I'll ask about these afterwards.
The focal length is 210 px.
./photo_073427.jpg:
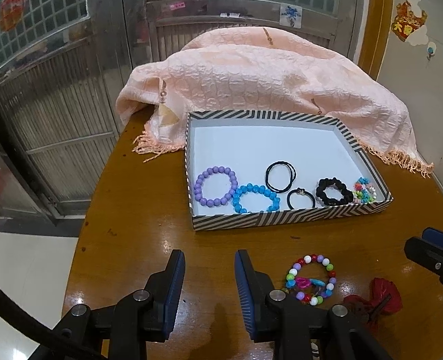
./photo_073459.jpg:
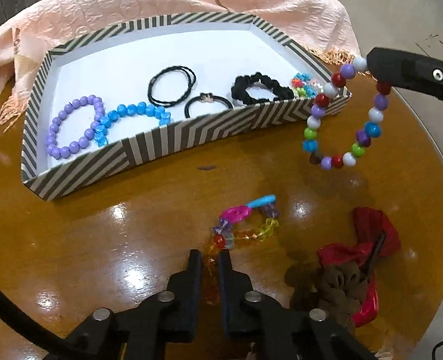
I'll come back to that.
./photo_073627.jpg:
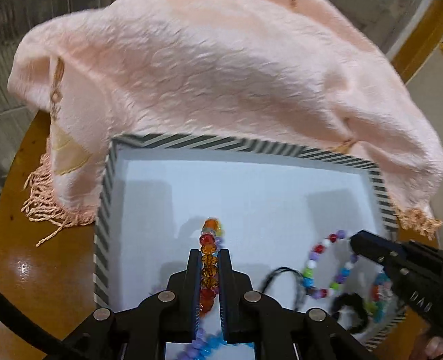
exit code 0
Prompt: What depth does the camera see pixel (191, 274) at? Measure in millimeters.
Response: About 88 mm from the camera.

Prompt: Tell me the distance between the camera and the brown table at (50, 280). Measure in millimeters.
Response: The brown table at (50, 280) sits about 119 mm away.

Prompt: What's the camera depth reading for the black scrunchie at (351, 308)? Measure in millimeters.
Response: The black scrunchie at (351, 308) sits about 170 mm away.

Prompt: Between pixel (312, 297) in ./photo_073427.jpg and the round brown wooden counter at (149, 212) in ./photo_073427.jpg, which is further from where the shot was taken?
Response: I think the round brown wooden counter at (149, 212) in ./photo_073427.jpg.

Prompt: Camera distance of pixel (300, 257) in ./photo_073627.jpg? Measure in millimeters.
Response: It's about 184 mm away.

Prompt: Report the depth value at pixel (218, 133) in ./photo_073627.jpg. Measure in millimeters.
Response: I'd estimate 228 mm.

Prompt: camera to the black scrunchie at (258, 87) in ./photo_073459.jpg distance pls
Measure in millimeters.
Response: I'd estimate 222 mm.

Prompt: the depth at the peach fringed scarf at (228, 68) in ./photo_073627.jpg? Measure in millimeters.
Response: Its depth is about 161 mm.

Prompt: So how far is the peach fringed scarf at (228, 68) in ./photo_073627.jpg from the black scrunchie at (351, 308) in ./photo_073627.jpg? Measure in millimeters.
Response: Straight line: 277 mm.

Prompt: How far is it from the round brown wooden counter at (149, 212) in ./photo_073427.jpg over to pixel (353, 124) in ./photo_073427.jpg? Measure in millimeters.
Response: About 485 mm, straight-line.

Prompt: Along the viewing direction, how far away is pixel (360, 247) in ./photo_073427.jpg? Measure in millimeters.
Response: Depth: 246 mm.

